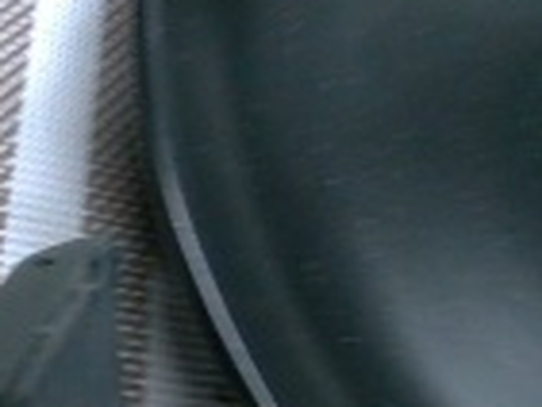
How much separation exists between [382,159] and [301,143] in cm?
1.8

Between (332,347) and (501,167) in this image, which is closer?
(332,347)

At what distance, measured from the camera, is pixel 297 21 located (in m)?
0.15

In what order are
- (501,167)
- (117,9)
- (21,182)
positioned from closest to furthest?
(21,182) < (117,9) < (501,167)

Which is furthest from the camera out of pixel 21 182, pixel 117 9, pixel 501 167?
pixel 501 167

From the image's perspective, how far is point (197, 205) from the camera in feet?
0.36

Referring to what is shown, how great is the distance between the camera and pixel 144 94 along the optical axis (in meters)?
0.11

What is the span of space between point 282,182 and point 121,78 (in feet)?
0.10

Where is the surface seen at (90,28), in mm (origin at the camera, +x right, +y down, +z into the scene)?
(-30, -29, 143)

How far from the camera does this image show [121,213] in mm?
131

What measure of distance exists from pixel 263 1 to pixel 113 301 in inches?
3.09

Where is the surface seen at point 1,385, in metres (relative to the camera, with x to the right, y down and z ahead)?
(-0.021, 0.014, 0.064)

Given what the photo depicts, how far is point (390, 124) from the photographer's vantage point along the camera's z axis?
0.16 metres

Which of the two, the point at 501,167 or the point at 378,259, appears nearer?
the point at 378,259

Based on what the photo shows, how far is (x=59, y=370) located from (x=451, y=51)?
127 millimetres

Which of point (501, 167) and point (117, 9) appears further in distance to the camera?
point (501, 167)

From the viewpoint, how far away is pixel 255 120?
14.1 centimetres

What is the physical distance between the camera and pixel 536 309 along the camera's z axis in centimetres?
16.2

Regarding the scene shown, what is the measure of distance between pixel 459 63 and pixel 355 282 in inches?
2.35

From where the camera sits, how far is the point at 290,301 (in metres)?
0.13

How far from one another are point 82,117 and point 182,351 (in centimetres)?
4.1

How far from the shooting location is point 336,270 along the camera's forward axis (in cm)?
14.1

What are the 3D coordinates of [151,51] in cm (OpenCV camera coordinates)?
(-1.5, -2.0, 11.0)
